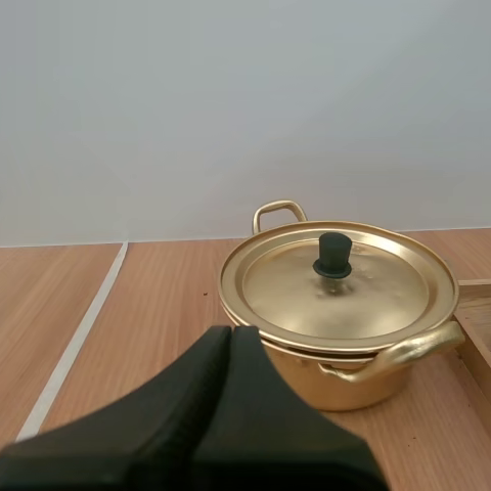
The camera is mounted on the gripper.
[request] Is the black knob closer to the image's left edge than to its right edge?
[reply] no
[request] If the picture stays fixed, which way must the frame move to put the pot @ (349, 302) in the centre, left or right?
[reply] right
